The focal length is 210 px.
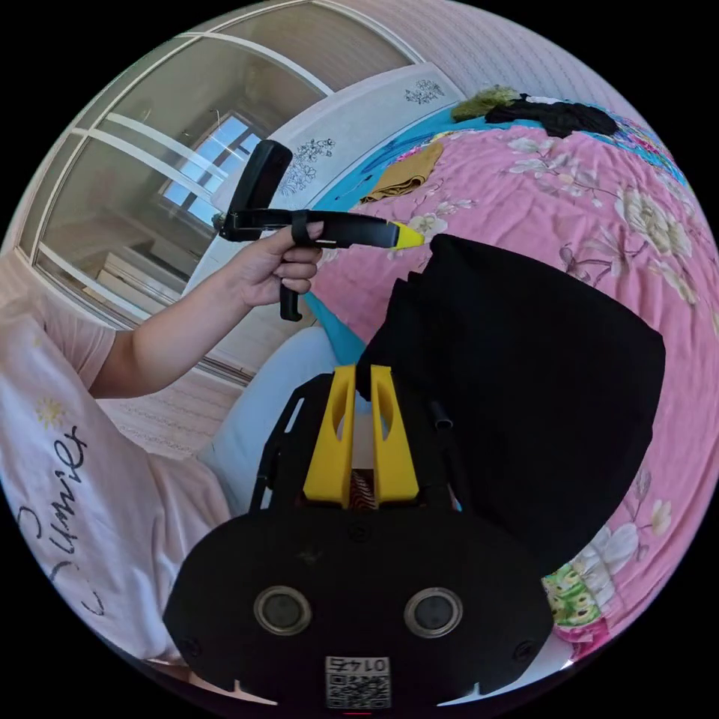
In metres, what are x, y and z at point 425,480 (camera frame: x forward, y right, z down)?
(0.061, 0.021, 0.036)

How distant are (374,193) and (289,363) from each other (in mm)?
566

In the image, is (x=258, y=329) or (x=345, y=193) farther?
(x=258, y=329)

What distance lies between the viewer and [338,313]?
0.430m

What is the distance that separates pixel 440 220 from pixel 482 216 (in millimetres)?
78

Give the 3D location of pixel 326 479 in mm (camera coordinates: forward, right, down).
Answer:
(62, -11, 36)

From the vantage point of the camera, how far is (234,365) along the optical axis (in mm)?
1535

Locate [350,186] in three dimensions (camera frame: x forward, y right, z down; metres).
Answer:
(0.822, -0.061, -0.918)

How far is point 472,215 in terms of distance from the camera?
26.5 centimetres

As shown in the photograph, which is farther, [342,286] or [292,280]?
[342,286]

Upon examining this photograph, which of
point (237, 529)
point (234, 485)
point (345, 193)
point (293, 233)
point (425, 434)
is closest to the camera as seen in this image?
point (237, 529)

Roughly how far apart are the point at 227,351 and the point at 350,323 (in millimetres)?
1464

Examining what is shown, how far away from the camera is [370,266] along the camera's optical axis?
391mm

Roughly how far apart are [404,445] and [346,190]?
1.175 m

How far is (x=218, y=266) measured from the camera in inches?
41.46

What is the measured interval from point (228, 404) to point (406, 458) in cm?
171.4

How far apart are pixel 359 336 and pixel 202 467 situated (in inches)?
13.01

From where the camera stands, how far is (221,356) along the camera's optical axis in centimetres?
143.3

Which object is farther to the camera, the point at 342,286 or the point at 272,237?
the point at 342,286

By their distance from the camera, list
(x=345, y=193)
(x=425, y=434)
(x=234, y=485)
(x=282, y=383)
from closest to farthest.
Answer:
(x=425, y=434) → (x=234, y=485) → (x=282, y=383) → (x=345, y=193)

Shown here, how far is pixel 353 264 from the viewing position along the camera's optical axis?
1.419ft

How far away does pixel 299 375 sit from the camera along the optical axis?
393mm

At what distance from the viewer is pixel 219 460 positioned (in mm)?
276
